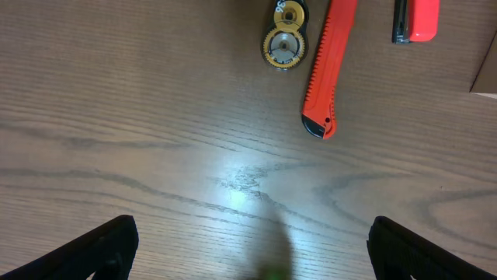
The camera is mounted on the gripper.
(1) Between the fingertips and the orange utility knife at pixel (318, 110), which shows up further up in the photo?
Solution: the orange utility knife at pixel (318, 110)
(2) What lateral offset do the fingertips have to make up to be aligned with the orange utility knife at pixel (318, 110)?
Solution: 7.0 centimetres to the right
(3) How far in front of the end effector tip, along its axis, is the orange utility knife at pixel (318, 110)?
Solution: 17.1 centimetres
